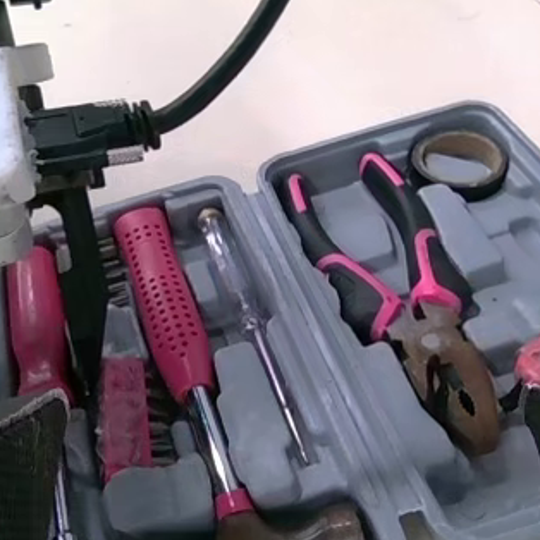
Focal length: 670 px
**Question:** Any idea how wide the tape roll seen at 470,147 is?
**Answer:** approximately 43 mm

